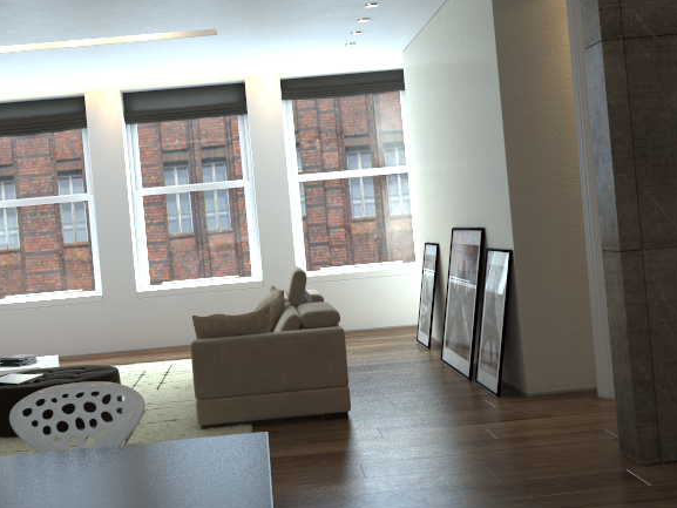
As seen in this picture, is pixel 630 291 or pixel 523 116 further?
pixel 523 116

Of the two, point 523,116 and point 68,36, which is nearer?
point 523,116

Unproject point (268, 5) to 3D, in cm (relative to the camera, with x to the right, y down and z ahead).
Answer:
(-55, -193, 799)

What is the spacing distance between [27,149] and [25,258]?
4.22 feet

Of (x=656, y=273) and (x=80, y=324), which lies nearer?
(x=656, y=273)

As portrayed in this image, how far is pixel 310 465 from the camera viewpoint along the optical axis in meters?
5.59

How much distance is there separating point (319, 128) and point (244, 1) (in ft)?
15.0

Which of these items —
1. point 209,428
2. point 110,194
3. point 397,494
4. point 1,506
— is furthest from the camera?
point 110,194

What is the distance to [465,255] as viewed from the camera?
8439mm

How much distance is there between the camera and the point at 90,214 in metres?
12.1

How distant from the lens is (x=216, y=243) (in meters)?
12.2

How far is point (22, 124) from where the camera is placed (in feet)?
39.0

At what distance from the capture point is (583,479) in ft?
16.1

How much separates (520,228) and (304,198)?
547cm

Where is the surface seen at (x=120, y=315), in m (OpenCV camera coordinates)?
(-2.50, 0.70, 11.81)

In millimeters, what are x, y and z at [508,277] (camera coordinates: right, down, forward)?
(1145, 156, 7118)

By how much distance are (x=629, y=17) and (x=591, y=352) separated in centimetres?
280

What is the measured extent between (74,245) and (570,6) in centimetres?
719

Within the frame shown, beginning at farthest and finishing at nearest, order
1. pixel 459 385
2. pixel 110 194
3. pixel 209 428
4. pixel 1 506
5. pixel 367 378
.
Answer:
pixel 110 194 > pixel 367 378 > pixel 459 385 > pixel 209 428 > pixel 1 506

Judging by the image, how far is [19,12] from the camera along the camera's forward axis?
739 centimetres

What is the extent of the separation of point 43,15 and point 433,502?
15.9ft

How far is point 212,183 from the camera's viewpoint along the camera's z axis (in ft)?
40.1

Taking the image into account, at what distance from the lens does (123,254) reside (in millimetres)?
11794
